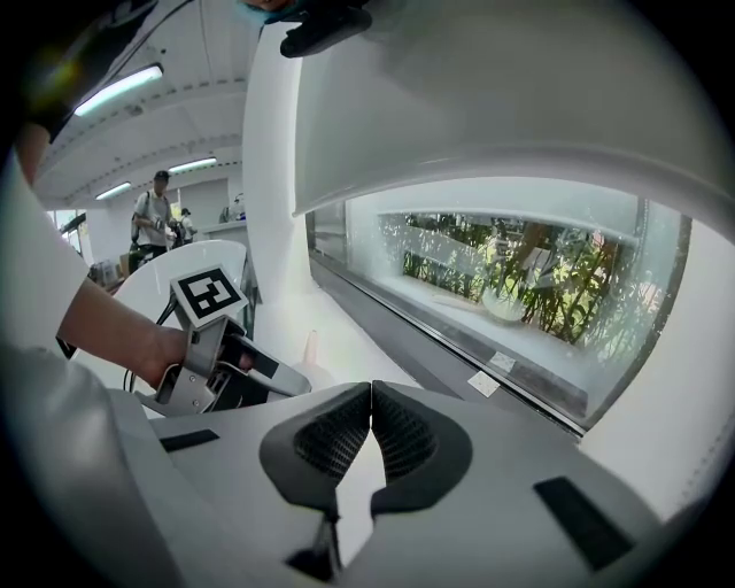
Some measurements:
<question>Next, the distance between the point at (238, 300) and the point at (306, 334). Use centimeters.</question>
<answer>Around 30.6cm, point to point.</answer>
<question>Say which is nearer to the lens: the point at (284, 419) or the point at (238, 300).</question>
<answer>It's the point at (284, 419).</answer>
<question>Say how much deeper the point at (293, 292) sits than the point at (298, 343). Use centimeters.</question>
<answer>Just about 26.4cm.</answer>
<question>What is the distance between the point at (273, 234) and the point at (284, 419), measured point to point? Use centimeters.</question>
<answer>I get 65.6cm.</answer>
<question>How far does the camera sit from the point at (407, 422)? Use centimeters.</question>
<answer>Maybe 6.9cm.</answer>
<question>Report the depth value at the point at (273, 234). Use centimeters.</question>
<answer>56.9cm or so.</answer>
<question>How far does the camera sit from the point at (306, 334)? Use centimeters.</question>
<answer>The point at (306, 334) sits about 43.7cm away.</answer>
